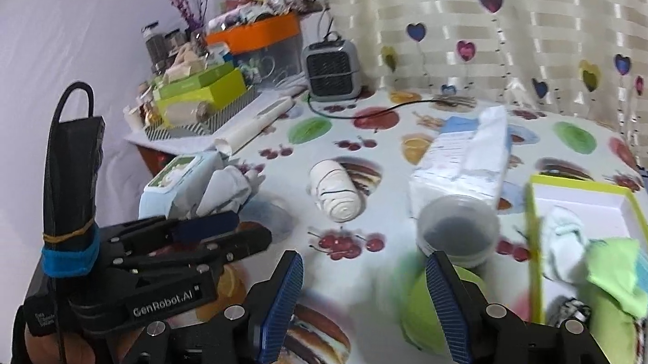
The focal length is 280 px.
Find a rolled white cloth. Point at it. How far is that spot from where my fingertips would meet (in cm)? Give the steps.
Where the fingertips would meet: pixel (364, 263), depth ≈ 12.9 cm
Rolled white cloth: pixel (337, 193), depth ≈ 28.7 cm
Forward = object depth − fingertip depth = 28.7 − 12.9 = 15.8 cm
Right of the fingertips ≈ -2.6 cm
Down from the fingertips ≈ -2.9 cm
Total distance = √(forward² + right² + down²) = √(15.8² + (-2.6)² + (-2.9)²) = 16.3 cm
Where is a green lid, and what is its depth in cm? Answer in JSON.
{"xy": [421, 318], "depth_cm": 16.0}
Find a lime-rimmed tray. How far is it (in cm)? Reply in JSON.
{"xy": [534, 246], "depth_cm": 22.0}
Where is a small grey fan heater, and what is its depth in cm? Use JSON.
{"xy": [334, 71], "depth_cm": 54.9}
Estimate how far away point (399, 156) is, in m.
0.397
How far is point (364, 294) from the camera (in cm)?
24.0
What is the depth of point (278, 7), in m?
0.694
